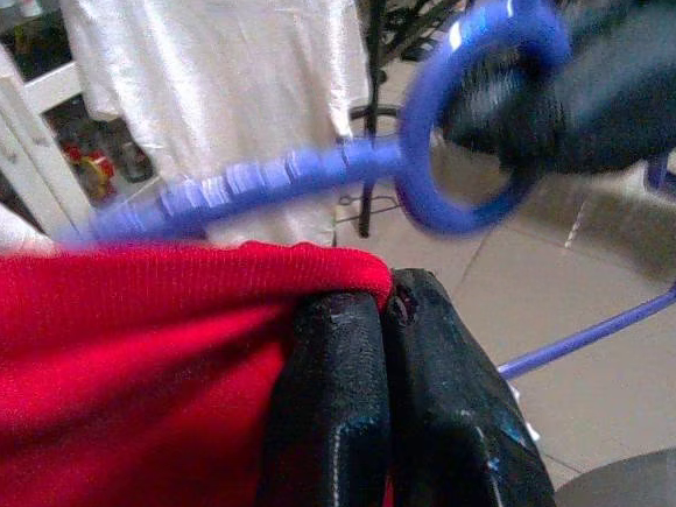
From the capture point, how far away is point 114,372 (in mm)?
70

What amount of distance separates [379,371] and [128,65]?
0.651 metres

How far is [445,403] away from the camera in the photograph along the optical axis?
60 mm

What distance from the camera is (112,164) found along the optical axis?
120.3cm

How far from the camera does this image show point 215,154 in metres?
0.705

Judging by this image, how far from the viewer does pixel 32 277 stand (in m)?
0.062

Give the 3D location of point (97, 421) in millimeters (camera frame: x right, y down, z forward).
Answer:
(-38, 26, 74)

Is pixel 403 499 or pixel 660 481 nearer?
pixel 403 499

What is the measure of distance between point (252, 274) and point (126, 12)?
0.628 metres

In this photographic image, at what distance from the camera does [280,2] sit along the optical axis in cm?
60.7

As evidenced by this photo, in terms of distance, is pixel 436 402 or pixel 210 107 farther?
pixel 210 107

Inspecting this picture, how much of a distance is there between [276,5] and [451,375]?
0.649 metres

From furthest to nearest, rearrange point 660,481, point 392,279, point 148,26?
1. point 148,26
2. point 660,481
3. point 392,279

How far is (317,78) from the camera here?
66.6 cm

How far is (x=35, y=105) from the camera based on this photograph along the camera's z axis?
955 mm

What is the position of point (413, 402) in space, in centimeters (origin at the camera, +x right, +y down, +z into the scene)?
(1.0, 2.0, 6.2)

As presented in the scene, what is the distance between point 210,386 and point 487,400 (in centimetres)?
4.5

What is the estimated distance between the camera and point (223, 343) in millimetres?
77

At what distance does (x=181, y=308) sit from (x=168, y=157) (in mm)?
664

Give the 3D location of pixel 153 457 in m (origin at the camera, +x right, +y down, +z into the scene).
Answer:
(-0.032, 0.035, 0.081)

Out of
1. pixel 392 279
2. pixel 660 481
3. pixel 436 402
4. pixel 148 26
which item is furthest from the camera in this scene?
pixel 148 26

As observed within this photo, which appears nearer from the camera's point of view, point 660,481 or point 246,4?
point 660,481

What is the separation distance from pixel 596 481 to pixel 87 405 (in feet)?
1.665
